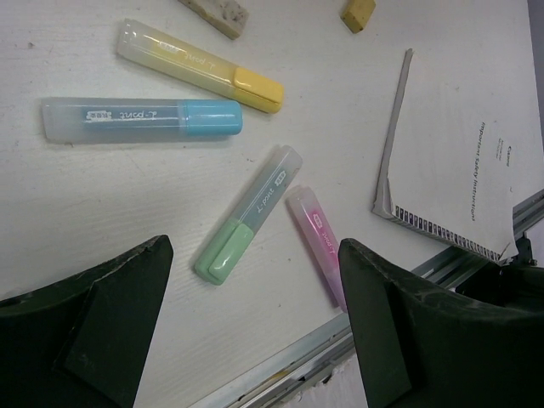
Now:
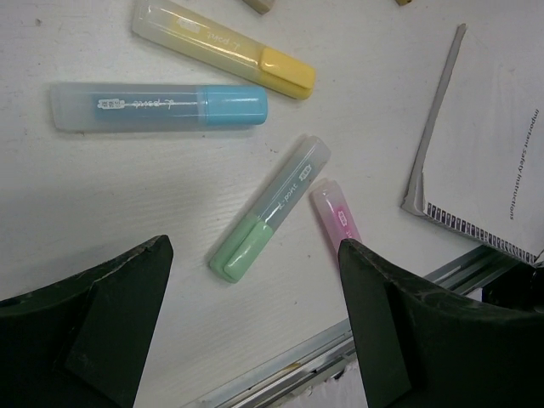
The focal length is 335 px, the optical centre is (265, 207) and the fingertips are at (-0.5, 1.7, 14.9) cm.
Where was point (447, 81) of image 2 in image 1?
[401, 97]
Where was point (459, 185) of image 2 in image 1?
[422, 190]
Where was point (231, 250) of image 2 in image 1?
[215, 252]
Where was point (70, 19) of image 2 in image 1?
[60, 43]
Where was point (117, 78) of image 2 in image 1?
[104, 94]
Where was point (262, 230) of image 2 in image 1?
[243, 233]
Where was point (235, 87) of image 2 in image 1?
[212, 101]
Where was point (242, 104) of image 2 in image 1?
[219, 116]
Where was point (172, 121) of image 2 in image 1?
[156, 131]
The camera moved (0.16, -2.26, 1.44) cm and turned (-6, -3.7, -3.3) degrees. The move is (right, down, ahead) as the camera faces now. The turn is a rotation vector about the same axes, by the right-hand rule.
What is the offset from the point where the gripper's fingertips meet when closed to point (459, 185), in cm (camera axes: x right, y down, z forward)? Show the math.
Match in image 1: (422, 190)
Lens distortion: small
Without the rotation = (422, 190) rotated by (6, 3.7, 3.3) degrees = (453, 164)
Shift in y = 164 − 185 = -21 px
Pixels from centre = 164 − 207 = -43 px
Depth = (focal length × move down − pixels from centre × move ahead) ÷ shift = (335 × (-2.26) − (-43) × 1.44) ÷ (-21) = (-757.1 − (-61.92)) ÷ (-21) = -695.18 ÷ (-21) = 33.1 cm
Right of the camera ≈ 19.4 cm
Down from the camera ≈ -2.2 cm
Offset = (right, down, depth) − fingertips = (19.4, -2.2, 33.1) − (-0.5, 1.7, 14.9) = (19.9, -3.9, 18.2) cm
If I closed now, would that point be between the fingertips? no
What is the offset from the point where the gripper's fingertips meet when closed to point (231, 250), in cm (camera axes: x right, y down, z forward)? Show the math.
Match in image 1: (215, 252)
Lens distortion: small
Without the rotation = (215, 252) rotated by (6, 3.7, 3.3) degrees = (236, 214)
Shift in y = 214 − 250 = -36 px
Pixels from centre = 214 − 207 = 7 px
Depth = (focal length × move down − pixels from centre × move ahead) ÷ shift = (335 × (-2.26) − 7 × 1.44) ÷ (-36) = (-757.1 − 10.08) ÷ (-36) = -767.18 ÷ (-36) = 21.3 cm
Right of the camera = (x − centre x) × depth ÷ focal length = (231 − 265) × 21.3 ÷ 335 = -2.2 cm
Down from the camera = (y − centre y) × depth ÷ focal length = (250 − 207) × 21.3 ÷ 335 = 2.7 cm
Offset = (right, down, depth) − fingertips = (-2.2, 2.7, 21.3) − (-0.5, 1.7, 14.9) = (-1.7, 1.0, 6.4) cm
If I closed now, would that point be between the fingertips? no
